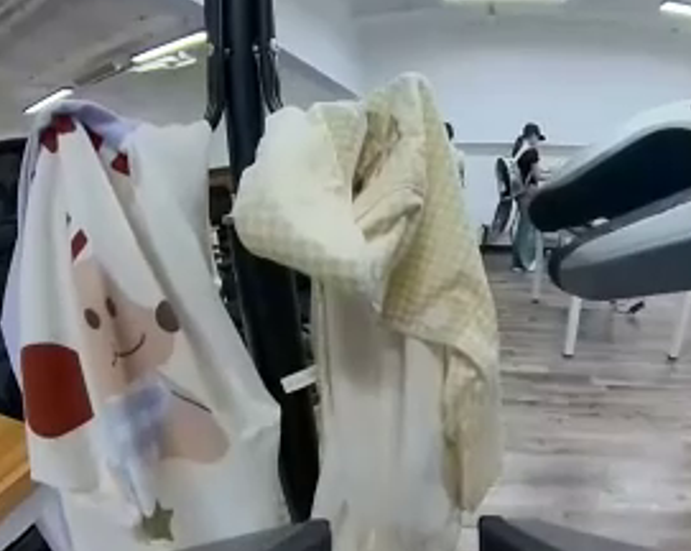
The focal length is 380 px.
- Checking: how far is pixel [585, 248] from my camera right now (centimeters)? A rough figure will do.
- The distance from the camera to pixel [585, 248] is 13 cm.
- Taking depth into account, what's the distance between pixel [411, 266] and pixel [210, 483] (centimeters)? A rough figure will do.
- Taking depth into account, pixel [411, 266] and pixel [210, 483] are 20 cm apart.
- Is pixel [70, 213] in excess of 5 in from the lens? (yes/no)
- Yes.
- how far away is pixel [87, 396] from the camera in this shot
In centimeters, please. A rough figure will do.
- Pixel [87, 396] sits 20 cm from the camera.
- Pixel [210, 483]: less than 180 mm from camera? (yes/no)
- No.
